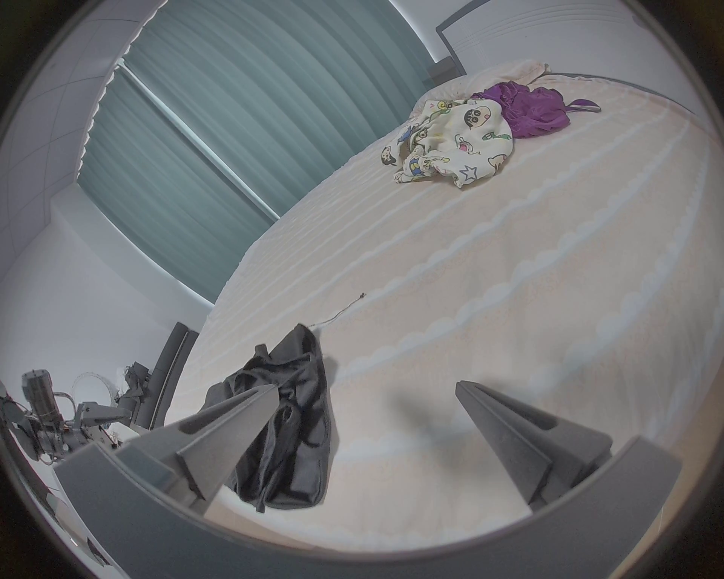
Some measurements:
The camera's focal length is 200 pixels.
Give me the range from the camera to the spot at pixel column 298, row 242.
a: 56.8 centimeters
b: 27.0 centimeters
a
Given the spot at pixel column 503, row 195 and the spot at pixel column 481, row 376, return the one closer to the camera.
a: the spot at pixel column 503, row 195
b: the spot at pixel column 481, row 376
b
Between the spot at pixel column 418, row 390 and the spot at pixel column 217, row 216, which is at greater depth?
a: the spot at pixel column 217, row 216
b: the spot at pixel column 418, row 390
a
Is the spot at pixel column 373, row 190 out past 90 centimeters from the camera?
a: Yes
b: No
b
